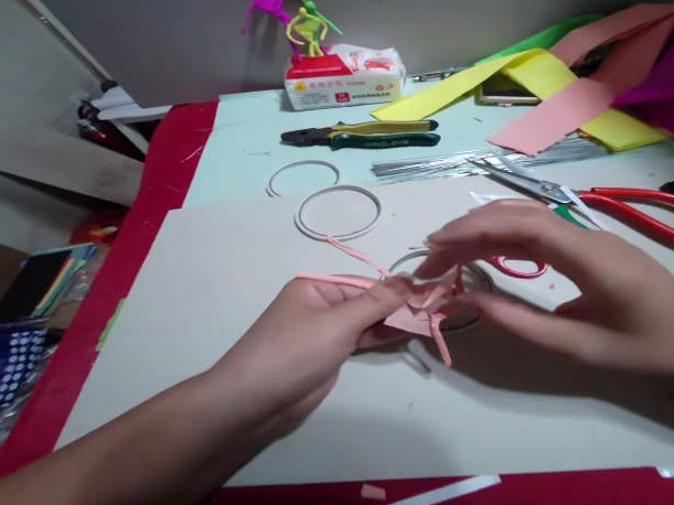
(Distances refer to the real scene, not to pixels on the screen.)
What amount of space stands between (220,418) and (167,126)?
0.565 m

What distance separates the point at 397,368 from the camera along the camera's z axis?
0.251m

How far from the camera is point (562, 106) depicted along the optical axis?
36.9cm

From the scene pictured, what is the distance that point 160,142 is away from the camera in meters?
0.512

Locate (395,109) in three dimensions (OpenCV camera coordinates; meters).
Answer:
(0.083, -0.263, 0.436)

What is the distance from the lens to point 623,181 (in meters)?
0.289

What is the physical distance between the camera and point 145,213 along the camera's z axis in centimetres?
40.6

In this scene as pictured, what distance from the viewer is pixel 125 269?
1.164 ft

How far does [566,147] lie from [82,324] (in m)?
0.523

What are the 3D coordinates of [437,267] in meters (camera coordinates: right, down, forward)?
(0.053, 0.010, 0.181)

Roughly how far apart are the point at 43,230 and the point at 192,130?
120.0 centimetres

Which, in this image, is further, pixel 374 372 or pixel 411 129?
pixel 411 129

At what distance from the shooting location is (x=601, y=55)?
1.282ft

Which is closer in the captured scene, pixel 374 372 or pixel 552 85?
pixel 374 372

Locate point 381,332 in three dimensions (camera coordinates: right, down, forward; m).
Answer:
(0.029, 0.063, 0.226)

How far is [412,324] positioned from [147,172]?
0.448 metres

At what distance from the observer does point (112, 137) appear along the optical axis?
1492mm

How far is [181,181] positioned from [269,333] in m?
0.343

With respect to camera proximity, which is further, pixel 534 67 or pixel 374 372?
pixel 534 67

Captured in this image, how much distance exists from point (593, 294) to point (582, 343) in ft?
0.104

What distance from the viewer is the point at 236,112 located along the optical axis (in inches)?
19.39
